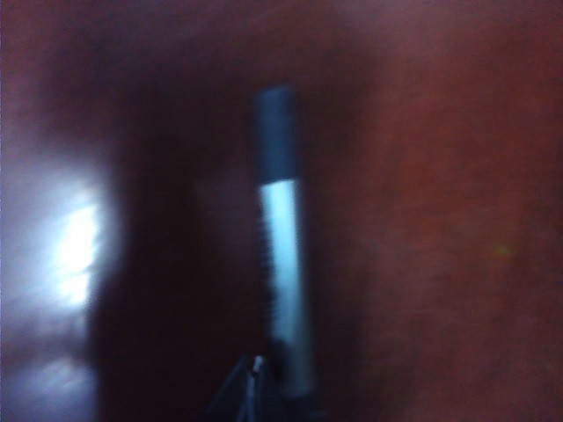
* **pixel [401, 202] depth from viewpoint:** 118 mm.
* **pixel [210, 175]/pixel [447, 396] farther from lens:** Pixel [447, 396].
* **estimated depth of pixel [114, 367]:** 103 mm.
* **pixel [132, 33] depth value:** 94 mm.
